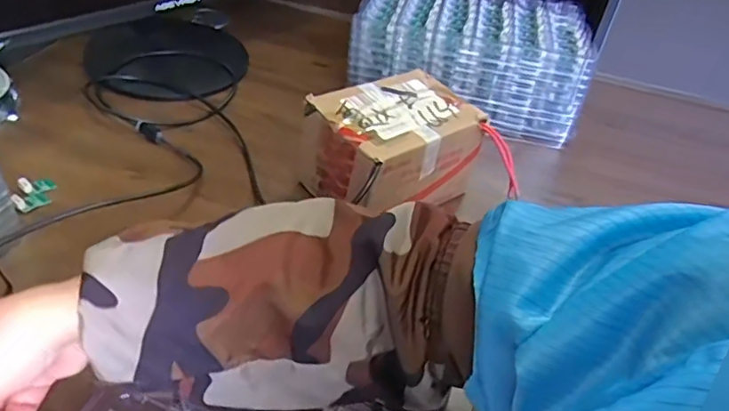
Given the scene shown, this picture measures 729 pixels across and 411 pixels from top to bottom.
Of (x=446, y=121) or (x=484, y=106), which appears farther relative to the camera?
(x=484, y=106)

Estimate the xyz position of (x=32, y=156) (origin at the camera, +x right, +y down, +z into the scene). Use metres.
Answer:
(-0.324, -0.048, 0.558)

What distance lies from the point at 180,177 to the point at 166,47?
23.5 centimetres

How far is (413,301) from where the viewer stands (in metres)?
0.321

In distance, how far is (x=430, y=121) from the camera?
515mm

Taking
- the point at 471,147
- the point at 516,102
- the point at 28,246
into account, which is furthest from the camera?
the point at 516,102

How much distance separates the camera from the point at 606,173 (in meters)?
0.642

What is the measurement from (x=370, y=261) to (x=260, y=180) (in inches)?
10.70

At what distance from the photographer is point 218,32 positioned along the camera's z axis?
29.72 inches

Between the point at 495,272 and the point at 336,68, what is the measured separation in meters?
0.522

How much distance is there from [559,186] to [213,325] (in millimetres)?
438

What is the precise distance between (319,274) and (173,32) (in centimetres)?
52.8

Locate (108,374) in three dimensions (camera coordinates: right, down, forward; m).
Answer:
(-0.130, 0.086, 0.290)

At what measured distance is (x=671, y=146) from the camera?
705mm

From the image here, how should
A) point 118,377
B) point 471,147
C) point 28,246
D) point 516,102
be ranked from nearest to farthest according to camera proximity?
point 118,377
point 28,246
point 471,147
point 516,102

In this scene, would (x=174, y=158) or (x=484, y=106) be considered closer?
(x=174, y=158)

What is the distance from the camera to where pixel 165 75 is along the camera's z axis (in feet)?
2.273

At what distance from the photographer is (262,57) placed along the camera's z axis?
74.6 centimetres

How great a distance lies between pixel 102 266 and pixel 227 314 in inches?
2.83

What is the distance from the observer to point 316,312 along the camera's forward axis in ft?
1.038

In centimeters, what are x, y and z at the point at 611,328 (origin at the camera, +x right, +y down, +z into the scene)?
(10.3, 5.2, 23.9)

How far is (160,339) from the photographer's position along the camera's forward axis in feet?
0.976
